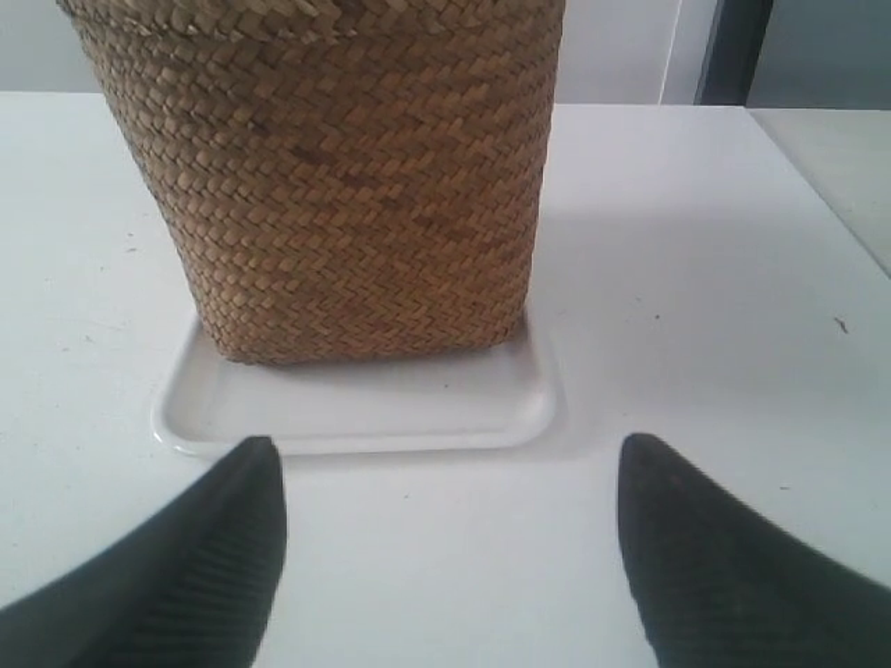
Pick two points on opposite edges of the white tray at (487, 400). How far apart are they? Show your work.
Real size ~ 20.4 cm
Opposite edges: (161, 390), (555, 385)
Size in pixels = sqrt((555 - 161)**2 + (390 - 385)**2) = 394 px
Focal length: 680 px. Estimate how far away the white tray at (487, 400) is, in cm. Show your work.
Depth = focal length * real size / size in pixels = 680 * 20.4 / 394 = 35.2 cm
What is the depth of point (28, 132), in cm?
61.9
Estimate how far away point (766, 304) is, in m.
0.424
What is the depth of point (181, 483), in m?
0.313
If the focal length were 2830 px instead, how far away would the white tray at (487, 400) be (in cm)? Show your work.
Depth = focal length * real size / size in pixels = 2830 * 20.4 / 394 = 146.5 cm
